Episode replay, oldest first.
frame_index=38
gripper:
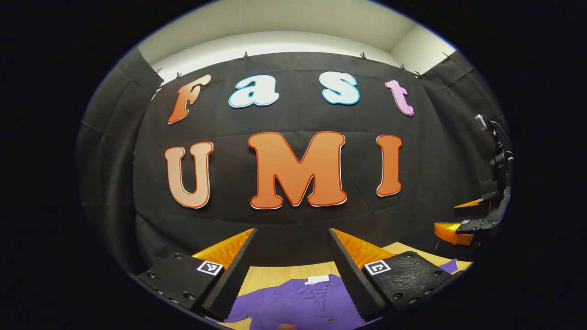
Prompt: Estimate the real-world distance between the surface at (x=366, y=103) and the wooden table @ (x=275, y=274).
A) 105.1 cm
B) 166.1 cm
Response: A

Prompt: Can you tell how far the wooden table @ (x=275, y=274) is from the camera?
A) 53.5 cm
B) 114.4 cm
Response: A

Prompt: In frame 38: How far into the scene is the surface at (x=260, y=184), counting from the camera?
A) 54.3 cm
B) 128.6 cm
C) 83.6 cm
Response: A

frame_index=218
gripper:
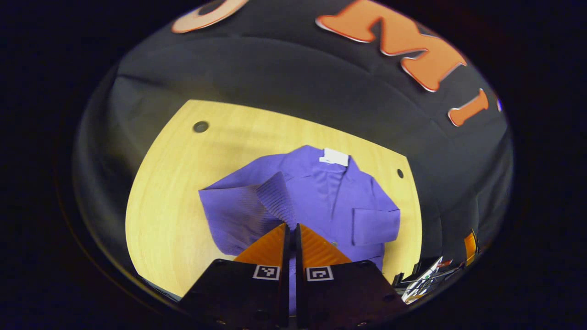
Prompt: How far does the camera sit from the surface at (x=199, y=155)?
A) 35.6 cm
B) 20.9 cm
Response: A

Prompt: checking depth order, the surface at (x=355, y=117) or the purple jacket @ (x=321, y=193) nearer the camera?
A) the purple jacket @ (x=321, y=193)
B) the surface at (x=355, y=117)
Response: A

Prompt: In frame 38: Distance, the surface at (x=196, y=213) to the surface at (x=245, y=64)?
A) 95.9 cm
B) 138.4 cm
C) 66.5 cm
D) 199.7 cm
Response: A

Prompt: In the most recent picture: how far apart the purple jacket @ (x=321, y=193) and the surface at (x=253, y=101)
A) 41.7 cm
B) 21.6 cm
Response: A

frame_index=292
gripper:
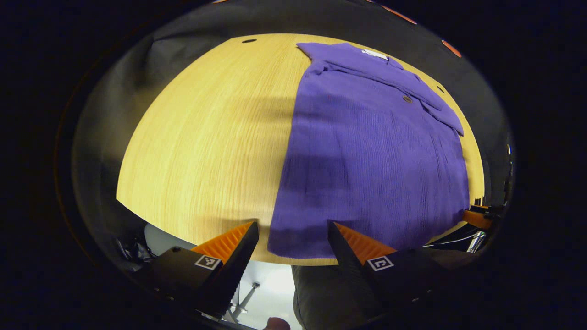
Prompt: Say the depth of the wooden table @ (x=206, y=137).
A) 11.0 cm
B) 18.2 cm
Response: B

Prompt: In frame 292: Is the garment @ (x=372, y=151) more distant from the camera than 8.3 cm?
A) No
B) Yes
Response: B

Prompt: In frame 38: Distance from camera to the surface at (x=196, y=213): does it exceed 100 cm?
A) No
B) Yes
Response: A

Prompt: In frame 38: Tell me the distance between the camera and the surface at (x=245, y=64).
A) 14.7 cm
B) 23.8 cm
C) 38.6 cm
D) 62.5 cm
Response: D

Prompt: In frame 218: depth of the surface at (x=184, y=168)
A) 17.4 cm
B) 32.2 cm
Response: B

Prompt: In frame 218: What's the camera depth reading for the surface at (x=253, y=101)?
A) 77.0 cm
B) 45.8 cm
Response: B

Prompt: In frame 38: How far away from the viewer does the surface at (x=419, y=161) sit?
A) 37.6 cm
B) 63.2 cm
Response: B

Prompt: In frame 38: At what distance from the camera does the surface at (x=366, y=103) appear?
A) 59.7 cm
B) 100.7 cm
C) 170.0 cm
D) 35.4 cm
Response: A

